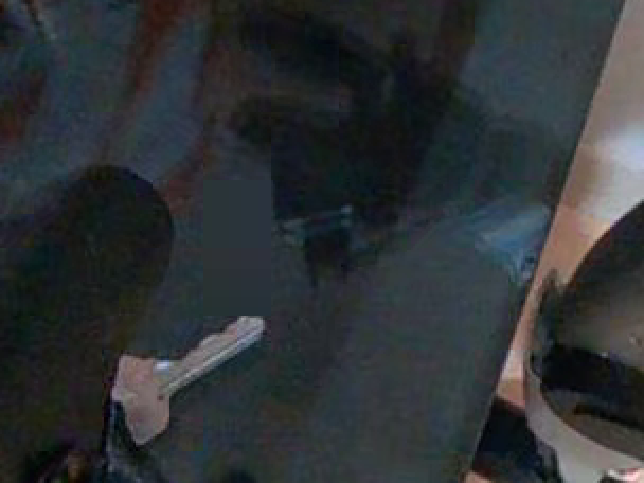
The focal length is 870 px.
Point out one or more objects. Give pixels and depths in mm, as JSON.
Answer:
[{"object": "silver key", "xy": [181, 369], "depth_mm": 200}]

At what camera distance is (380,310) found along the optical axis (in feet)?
0.685

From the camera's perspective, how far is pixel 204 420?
197 mm

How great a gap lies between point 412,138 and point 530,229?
3.8cm

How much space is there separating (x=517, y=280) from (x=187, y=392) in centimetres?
8.3

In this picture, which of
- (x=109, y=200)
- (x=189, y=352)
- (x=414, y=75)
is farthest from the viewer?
(x=414, y=75)

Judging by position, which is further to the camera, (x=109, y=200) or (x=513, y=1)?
(x=513, y=1)

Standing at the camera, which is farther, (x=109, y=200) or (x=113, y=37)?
(x=113, y=37)

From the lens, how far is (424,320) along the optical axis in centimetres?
20.9

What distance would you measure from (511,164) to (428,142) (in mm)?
22

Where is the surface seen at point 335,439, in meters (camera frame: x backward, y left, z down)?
(-0.197, -0.003, 0.043)

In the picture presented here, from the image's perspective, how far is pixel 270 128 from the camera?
225 millimetres

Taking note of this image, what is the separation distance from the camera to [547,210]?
0.221 m

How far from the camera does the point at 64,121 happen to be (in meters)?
0.225

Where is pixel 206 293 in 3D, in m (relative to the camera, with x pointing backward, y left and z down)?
(-0.208, 0.027, 0.012)

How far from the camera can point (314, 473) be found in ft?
0.637

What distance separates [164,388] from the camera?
0.198 meters

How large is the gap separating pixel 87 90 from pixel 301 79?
0.057 m
